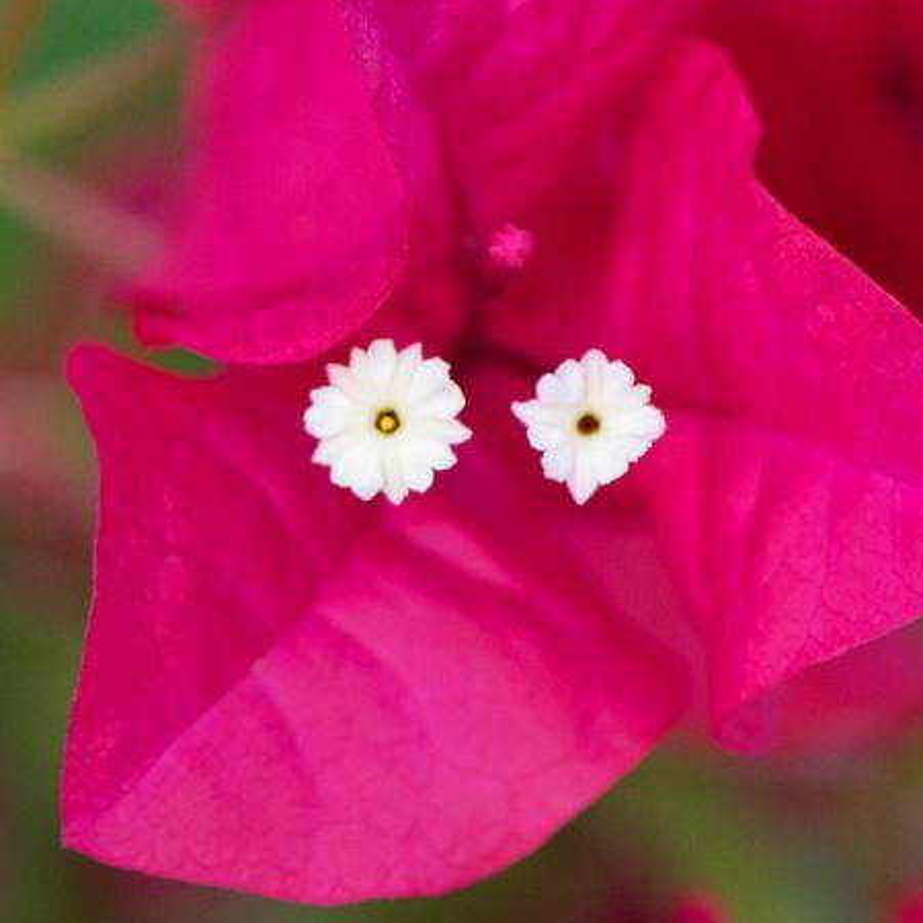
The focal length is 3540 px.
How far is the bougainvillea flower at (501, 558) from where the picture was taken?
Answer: The bougainvillea flower at (501, 558) appears at a camera distance of 16.2 centimetres.
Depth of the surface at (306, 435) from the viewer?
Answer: The camera sees the surface at (306, 435) at a depth of 16.2 centimetres.
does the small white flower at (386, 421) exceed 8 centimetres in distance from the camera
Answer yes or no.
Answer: yes
